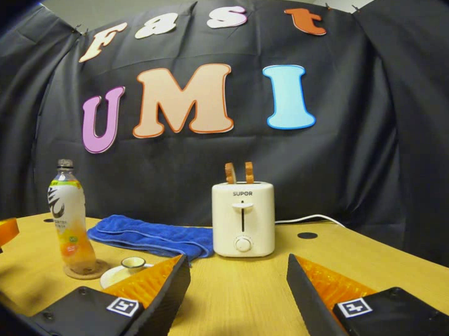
Operator: If a sideways scanning beam hits the bottle at pixel (71, 189) after the white toaster, is it travelling toward the left or right?
1) right
2) left
Robot: 2
Operator: If you counted objects on each side of the photo's vertical midline, which side's count, left or right, would leave out the bottle at pixel (71, 189)?
1) left
2) right
Robot: 2
Operator: Suppose the white toaster and the bottle at pixel (71, 189) were shifted, keeping their distances from the camera, so it looked straight through both. Which would be in front, the white toaster or the bottle at pixel (71, 189)?
1) the white toaster
2) the bottle
Robot: 2
Operator: With two side-by-side cameras at this spot, which would have the smaller pixel offset between views: the bottle at pixel (71, 189) or the white toaster?
1) the bottle
2) the white toaster
Robot: 2
